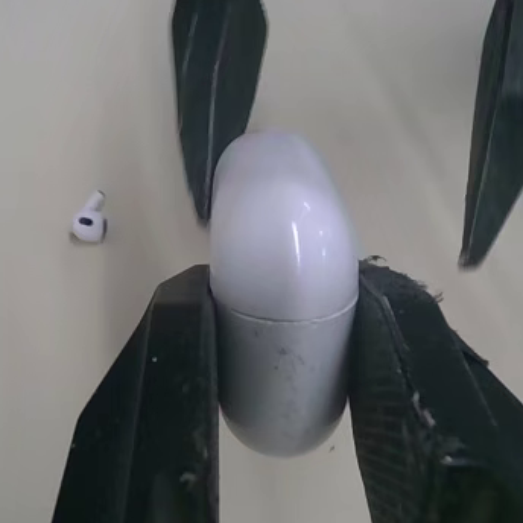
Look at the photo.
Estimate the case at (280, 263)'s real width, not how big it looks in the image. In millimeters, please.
19 mm
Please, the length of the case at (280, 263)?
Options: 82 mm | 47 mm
47 mm
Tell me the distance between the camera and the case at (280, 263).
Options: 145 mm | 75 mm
75 mm
